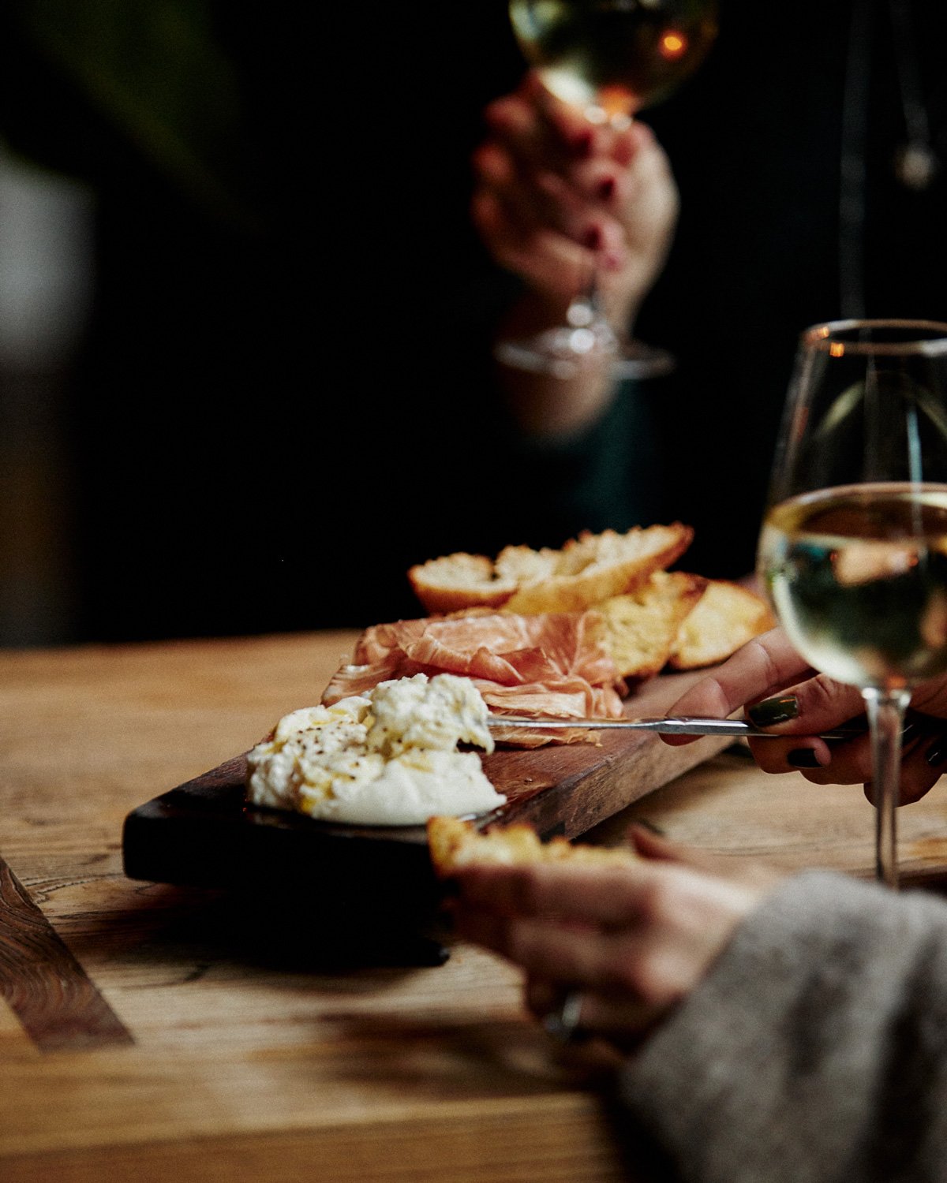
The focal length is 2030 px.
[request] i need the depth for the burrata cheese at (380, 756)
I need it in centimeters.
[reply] 71.9
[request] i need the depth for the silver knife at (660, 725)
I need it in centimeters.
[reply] 77.1
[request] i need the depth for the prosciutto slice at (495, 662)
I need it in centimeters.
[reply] 83.0
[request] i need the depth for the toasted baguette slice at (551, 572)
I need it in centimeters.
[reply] 98.8
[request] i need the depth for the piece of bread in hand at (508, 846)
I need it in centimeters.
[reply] 65.0
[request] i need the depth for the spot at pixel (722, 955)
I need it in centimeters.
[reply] 59.7
